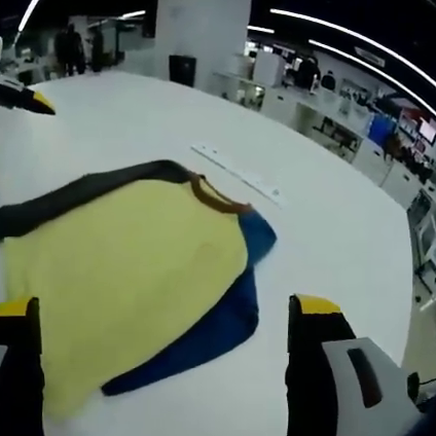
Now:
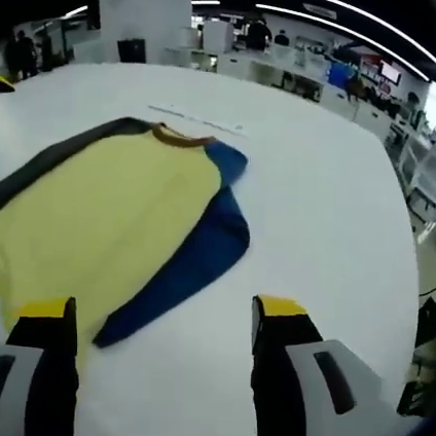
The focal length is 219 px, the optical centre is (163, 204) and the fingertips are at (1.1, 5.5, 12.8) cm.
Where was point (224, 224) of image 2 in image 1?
[238, 310]
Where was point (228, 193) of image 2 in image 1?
[251, 275]
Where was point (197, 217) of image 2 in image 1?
[217, 298]
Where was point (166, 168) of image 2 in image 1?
[197, 231]
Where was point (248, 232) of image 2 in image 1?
[257, 320]
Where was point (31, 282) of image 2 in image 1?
[51, 323]
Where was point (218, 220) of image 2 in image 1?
[234, 304]
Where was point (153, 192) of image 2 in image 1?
[181, 260]
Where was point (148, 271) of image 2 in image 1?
[160, 343]
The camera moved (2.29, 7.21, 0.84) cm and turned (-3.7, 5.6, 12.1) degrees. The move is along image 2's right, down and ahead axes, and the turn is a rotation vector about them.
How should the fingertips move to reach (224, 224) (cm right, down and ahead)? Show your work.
In image 1: (238, 310)
Lens distortion: too large to triangulate
Estimated depth: about 25.2 cm
Right of the camera: about 7.3 cm
Down from the camera: about 2.4 cm
From the fingertips = (right, down, depth) - fingertips = (7.3, 2.4, 25.2) - (1.1, 5.5, 12.8) = (6.2, -3.1, 12.4) cm
Is that point where the fingertips would close? no
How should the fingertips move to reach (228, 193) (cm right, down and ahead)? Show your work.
In image 1: (251, 275)
Lens distortion: too large to triangulate
Estimated depth: about 29.1 cm
Right of the camera: about 9.0 cm
Down from the camera: about -1.5 cm
From the fingertips = (right, down, depth) - fingertips = (9.0, -1.5, 29.1) - (1.1, 5.5, 12.8) = (7.9, -7.0, 16.3) cm
Is that point where the fingertips would close? no
